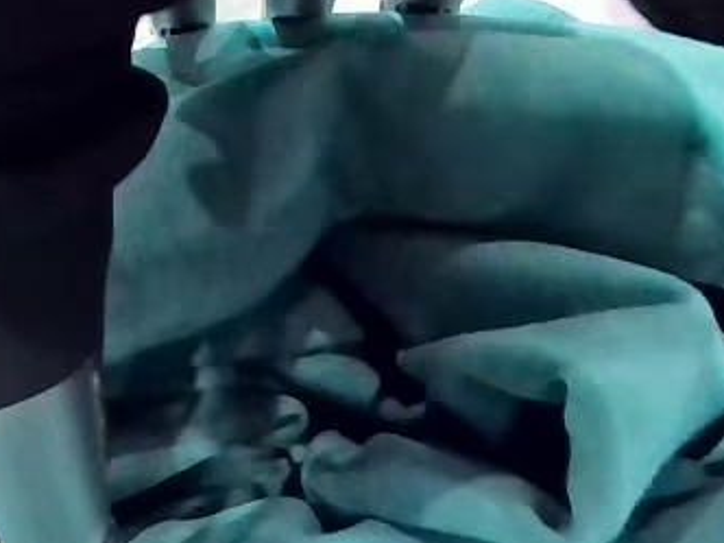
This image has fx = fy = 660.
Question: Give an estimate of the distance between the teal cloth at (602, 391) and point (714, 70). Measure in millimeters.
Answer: approximately 57 millimeters

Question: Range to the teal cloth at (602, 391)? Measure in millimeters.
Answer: approximately 89 millimeters

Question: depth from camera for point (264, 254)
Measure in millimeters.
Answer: approximately 111 millimeters

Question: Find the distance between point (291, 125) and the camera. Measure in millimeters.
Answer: approximately 109 millimeters

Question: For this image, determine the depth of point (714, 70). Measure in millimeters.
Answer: approximately 114 millimeters

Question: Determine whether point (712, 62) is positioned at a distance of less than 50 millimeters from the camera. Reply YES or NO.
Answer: NO

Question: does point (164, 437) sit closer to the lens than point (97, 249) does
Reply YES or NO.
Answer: NO

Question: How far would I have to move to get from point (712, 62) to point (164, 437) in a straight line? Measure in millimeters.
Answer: approximately 105 millimeters

